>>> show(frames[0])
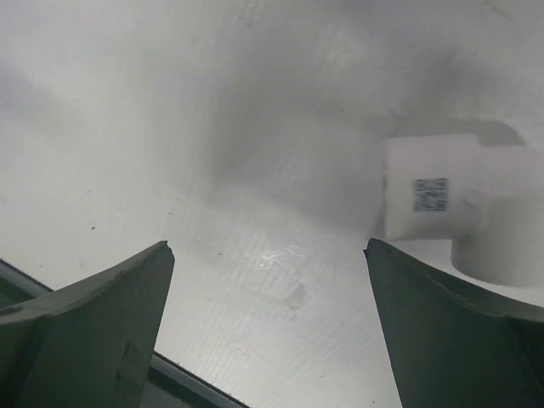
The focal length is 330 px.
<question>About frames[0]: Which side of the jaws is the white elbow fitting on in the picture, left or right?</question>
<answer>Right.</answer>
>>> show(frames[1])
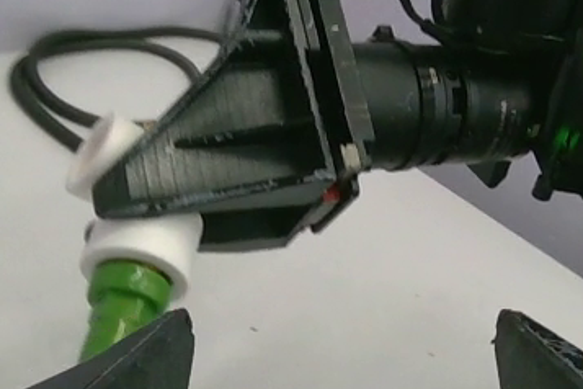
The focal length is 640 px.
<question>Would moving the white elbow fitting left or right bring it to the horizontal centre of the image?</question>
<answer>Right.</answer>
